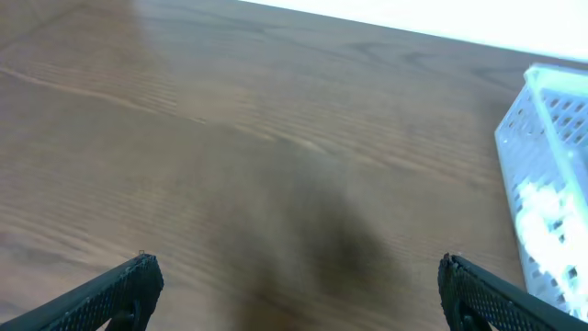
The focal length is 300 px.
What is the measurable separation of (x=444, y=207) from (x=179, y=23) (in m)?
0.506

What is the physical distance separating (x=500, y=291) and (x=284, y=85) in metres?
0.387

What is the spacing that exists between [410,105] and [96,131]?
400 millimetres

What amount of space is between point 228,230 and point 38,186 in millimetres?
201

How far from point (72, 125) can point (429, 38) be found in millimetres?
566

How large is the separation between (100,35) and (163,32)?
9.8 cm

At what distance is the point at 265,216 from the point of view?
11.45 inches

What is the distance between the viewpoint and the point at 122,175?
31.2cm

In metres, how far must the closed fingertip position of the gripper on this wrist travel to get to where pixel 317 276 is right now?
0.174

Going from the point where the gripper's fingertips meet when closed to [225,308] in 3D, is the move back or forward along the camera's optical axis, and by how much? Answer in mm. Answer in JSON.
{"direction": "forward", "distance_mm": 142}

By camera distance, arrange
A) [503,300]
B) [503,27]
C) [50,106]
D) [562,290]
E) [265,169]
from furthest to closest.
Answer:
[503,27] → [50,106] → [265,169] → [562,290] → [503,300]

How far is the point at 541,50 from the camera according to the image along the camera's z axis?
50.8cm

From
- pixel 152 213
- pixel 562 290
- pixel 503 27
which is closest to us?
pixel 562 290

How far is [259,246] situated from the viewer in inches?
10.69

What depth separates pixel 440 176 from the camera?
0.335 meters

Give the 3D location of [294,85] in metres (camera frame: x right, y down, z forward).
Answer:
(-0.003, -0.115, 0.424)

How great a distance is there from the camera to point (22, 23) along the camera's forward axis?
0.489 metres

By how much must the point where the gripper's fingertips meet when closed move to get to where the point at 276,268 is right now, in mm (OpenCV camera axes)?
(-17, 56, 164)

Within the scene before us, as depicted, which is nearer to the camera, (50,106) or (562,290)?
(562,290)

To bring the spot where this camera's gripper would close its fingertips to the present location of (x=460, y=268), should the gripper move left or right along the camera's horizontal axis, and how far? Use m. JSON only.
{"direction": "right", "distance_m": 0.048}

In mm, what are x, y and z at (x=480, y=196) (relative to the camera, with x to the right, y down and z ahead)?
(199, 33, 321)

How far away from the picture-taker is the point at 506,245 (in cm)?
28.6

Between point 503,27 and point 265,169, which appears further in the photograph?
point 503,27

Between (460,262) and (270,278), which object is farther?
(270,278)

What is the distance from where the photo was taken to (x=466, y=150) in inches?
14.26

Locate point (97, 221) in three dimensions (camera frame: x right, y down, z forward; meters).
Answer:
(-0.186, 0.052, 0.278)

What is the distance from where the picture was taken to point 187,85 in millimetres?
411
